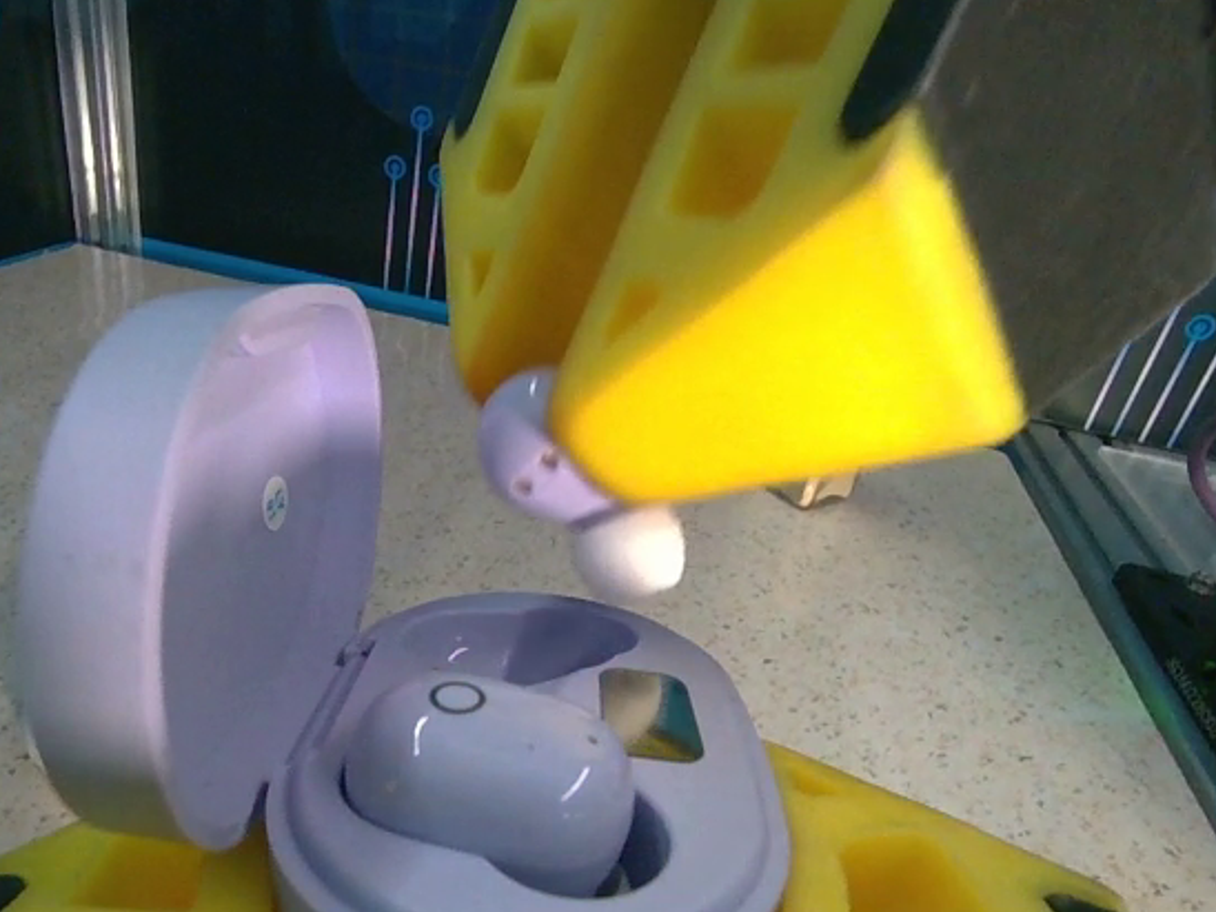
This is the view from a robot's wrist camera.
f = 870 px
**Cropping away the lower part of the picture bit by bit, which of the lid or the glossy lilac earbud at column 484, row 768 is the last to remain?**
the lid

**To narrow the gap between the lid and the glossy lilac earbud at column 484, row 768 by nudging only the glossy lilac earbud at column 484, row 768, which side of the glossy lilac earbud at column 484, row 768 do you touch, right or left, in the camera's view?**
right

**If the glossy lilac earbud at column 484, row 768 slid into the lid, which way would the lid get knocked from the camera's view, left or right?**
left

